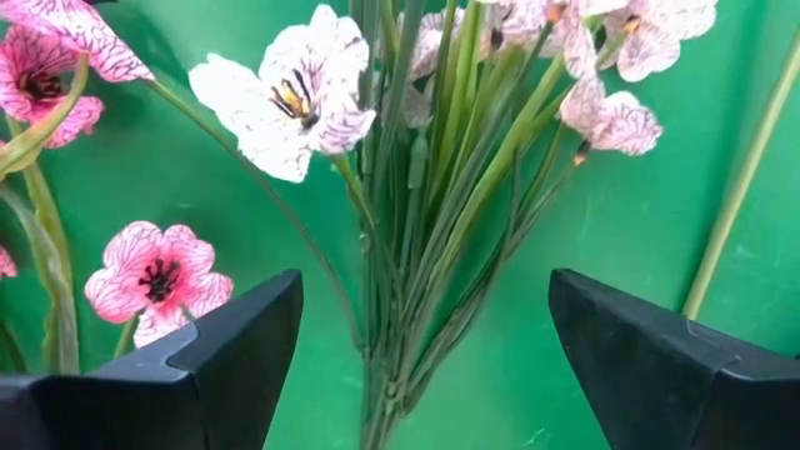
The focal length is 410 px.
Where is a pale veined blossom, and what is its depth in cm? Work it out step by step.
Pixel: (290, 113)
Edges: (233, 132), (366, 46)
Span in the image = sqrt((366 - 233)^2 + (132 - 46)^2) = 158 px
Actual span: about 2.8 cm
Depth = focal length * actual span / span in the image = 410 * 2.8 / 158 = 7.3 cm
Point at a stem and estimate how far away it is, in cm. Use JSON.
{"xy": [726, 218], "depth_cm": 14.2}
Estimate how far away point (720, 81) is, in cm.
12.9
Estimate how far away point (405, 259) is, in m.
0.133
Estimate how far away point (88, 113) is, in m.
0.104
